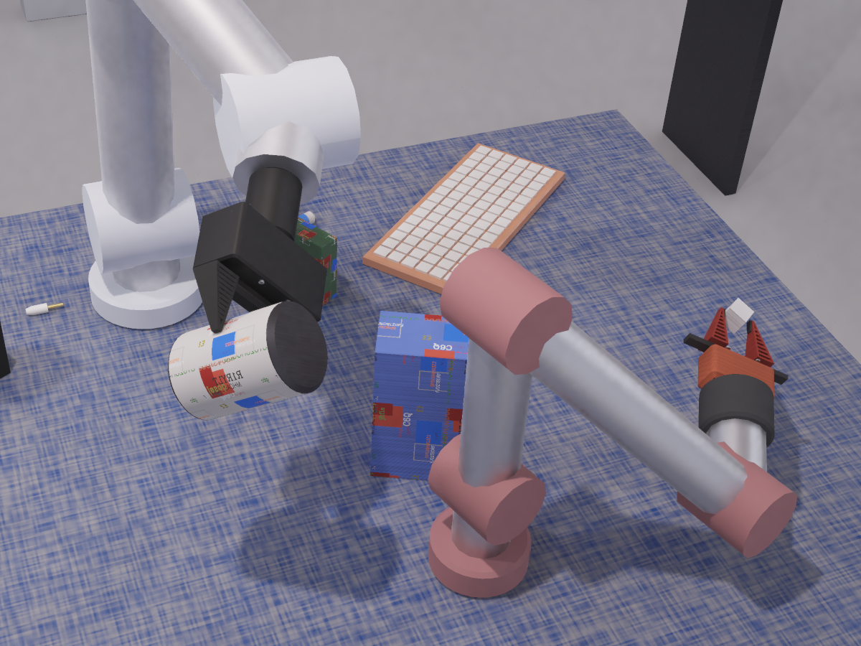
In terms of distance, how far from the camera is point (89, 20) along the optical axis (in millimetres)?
1246

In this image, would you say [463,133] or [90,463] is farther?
[463,133]

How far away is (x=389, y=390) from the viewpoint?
1258 mm

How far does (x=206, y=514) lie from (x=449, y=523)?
9.34 inches

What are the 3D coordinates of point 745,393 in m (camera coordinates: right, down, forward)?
(0.293, 0.066, 1.237)

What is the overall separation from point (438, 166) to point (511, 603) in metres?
0.723

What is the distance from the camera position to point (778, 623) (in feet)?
4.012

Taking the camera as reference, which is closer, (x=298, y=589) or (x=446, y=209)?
(x=298, y=589)

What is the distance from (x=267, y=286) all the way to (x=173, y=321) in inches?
17.31

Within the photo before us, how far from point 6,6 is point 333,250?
291.2 centimetres

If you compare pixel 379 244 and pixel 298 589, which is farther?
pixel 379 244

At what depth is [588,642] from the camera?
119.5 cm

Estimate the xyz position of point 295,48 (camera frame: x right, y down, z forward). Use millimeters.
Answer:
(-396, -809, 3924)

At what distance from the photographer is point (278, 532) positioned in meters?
1.273

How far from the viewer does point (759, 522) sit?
1.158m

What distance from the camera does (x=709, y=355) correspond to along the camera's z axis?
1.284 metres

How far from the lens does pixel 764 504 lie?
3.789ft

